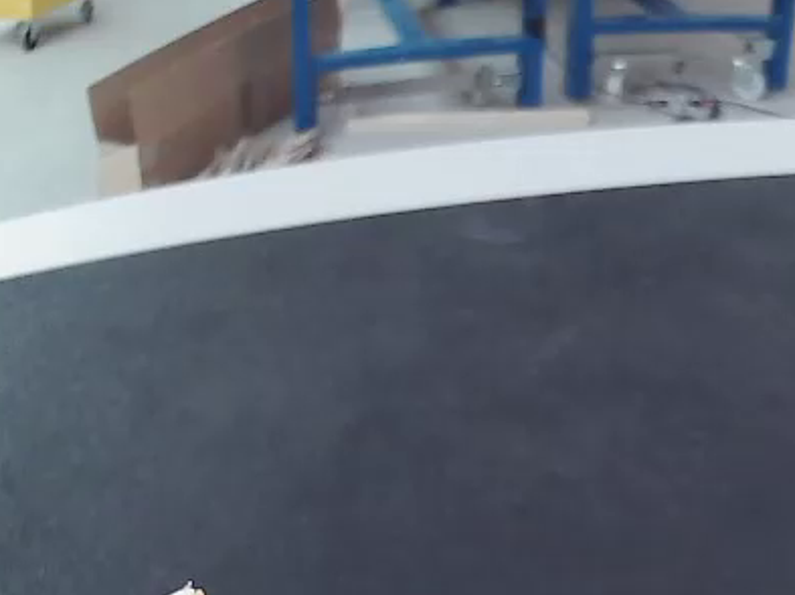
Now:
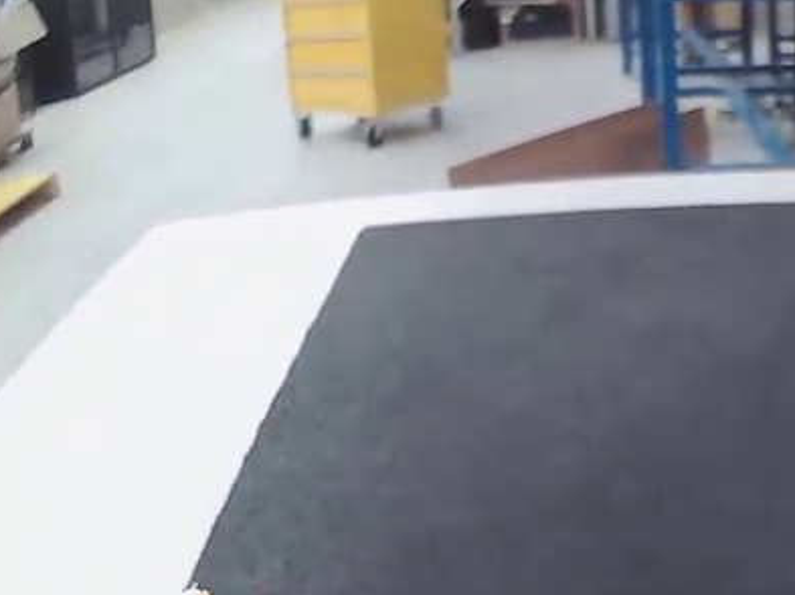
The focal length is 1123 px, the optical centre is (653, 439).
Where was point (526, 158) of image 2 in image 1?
[162, 66]
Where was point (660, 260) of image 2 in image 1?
[248, 316]
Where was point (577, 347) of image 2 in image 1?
[169, 458]
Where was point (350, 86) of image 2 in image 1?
out of view
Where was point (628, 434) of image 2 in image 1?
[218, 582]
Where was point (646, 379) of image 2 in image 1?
[232, 501]
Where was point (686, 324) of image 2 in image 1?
[270, 415]
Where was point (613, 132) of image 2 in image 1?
[246, 26]
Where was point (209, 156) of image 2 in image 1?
out of view
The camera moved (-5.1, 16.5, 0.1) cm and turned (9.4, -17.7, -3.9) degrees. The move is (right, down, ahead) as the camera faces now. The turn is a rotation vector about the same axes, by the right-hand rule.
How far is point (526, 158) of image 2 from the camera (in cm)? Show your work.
In image 1: (162, 66)
Lens distortion: too large to triangulate
Depth: about 295.2 cm
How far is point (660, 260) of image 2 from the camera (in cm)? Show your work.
In image 1: (248, 316)
Lens distortion: too large to triangulate
Depth: about 83.1 cm
